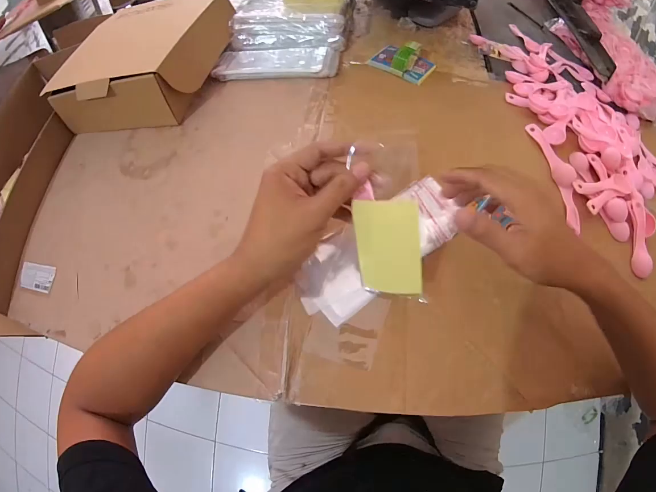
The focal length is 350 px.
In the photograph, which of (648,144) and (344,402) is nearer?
(344,402)

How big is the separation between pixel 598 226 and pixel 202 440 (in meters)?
1.27

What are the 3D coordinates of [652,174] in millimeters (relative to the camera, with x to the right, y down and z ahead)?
(514, -113, 372)

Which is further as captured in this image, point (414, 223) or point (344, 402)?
point (344, 402)

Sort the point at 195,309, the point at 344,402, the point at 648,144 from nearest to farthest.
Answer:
the point at 195,309, the point at 344,402, the point at 648,144

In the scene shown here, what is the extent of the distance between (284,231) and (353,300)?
0.11 m

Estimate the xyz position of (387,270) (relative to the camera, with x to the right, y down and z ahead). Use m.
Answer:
(0.054, 0.022, 0.315)

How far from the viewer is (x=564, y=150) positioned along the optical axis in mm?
414

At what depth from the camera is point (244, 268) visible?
0.29 m

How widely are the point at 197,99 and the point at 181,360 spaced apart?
378 millimetres

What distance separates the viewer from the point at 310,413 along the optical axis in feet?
1.65

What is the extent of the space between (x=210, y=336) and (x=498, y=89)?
20.97 inches

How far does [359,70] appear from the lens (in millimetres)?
490

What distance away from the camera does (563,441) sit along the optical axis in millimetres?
935

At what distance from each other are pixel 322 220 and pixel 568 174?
346 millimetres

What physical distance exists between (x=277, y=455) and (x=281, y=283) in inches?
14.08

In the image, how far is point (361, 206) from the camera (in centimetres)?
30.2

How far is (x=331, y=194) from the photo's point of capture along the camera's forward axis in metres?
0.28

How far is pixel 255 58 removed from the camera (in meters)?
0.51

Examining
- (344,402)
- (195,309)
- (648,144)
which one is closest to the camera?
(195,309)

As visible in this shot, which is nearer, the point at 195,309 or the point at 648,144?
the point at 195,309

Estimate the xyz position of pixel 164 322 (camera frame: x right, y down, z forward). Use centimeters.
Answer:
(-14.7, 6.7, 28.2)

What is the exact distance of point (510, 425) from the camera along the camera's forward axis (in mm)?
1015
